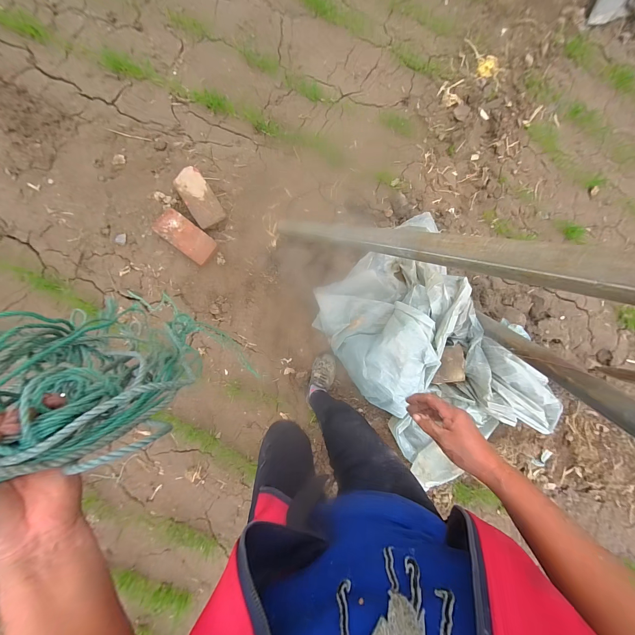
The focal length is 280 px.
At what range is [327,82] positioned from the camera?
118.5cm

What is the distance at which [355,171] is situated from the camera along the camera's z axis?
3.943 ft

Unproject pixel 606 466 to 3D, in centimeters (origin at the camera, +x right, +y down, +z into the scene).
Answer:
(124.4, 64.3, 119.9)

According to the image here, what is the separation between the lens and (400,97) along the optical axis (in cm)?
119.9

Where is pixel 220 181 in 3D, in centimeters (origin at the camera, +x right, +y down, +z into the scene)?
(-38.5, -53.7, 109.9)

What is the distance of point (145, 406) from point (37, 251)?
115.3 cm

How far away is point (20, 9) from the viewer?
1.055 metres

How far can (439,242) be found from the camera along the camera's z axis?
1.635 ft

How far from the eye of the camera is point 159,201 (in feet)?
3.431

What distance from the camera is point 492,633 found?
0.155 metres

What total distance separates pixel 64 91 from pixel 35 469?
58.80 inches

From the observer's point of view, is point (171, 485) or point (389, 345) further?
point (171, 485)

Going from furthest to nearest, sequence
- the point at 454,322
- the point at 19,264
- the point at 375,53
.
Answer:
the point at 375,53 > the point at 19,264 > the point at 454,322

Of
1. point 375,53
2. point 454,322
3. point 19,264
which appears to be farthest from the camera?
point 375,53

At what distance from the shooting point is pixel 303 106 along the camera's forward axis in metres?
1.184

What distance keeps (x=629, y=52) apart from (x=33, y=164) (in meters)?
2.518

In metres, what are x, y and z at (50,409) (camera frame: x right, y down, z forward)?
(-0.241, 0.083, 0.251)

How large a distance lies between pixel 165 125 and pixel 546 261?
4.461 feet

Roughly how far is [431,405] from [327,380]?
2.324 feet

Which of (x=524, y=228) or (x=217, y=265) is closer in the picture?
(x=217, y=265)

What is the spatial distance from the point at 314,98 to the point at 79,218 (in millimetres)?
1043

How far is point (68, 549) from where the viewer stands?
9.17 inches
